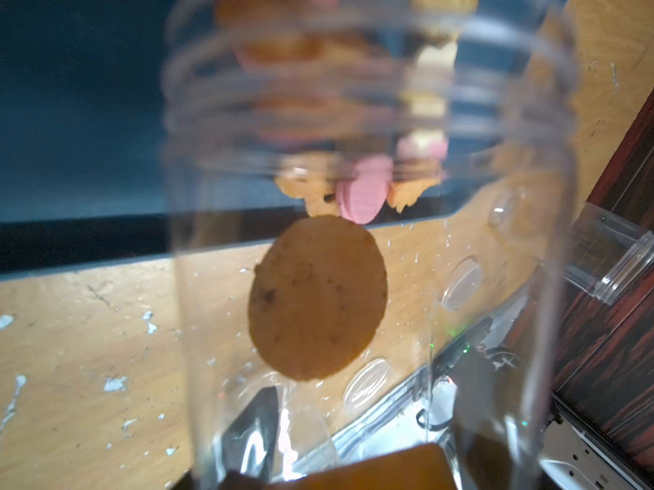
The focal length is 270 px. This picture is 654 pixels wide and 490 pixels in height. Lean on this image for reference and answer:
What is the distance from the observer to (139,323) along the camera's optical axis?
0.138 metres

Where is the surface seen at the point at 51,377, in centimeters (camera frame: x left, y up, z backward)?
(11.4, -5.2, -13.0)

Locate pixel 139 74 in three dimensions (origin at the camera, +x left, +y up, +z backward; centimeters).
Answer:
(5.5, 4.8, -9.1)

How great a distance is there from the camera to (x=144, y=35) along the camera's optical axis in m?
0.087

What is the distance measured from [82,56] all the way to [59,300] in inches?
3.21

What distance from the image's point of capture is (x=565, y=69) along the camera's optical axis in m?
0.210

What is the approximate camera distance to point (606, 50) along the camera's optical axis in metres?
0.229

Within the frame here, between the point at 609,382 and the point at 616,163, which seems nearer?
the point at 616,163

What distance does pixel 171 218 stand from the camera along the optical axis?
0.385 feet

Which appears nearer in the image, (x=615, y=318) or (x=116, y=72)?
(x=116, y=72)

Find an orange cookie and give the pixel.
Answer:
[383,467]

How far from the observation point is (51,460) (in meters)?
0.153

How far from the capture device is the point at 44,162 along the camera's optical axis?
91mm

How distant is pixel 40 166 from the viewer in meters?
0.091

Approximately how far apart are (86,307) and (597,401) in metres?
0.863

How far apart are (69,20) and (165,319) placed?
0.357 feet

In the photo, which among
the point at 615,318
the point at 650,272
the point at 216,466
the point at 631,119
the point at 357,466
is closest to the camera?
the point at 357,466
